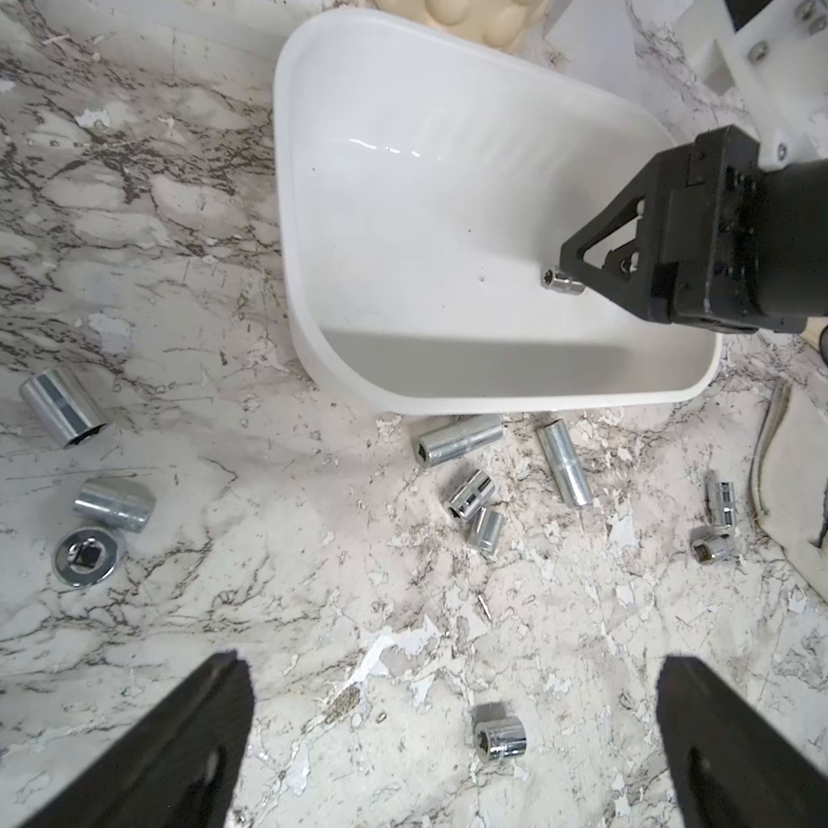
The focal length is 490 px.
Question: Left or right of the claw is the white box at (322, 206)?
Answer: Left

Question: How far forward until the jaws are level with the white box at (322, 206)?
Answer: Approximately 0.205 m

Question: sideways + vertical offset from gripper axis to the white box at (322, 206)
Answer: 0.066 m left, 0.058 m up

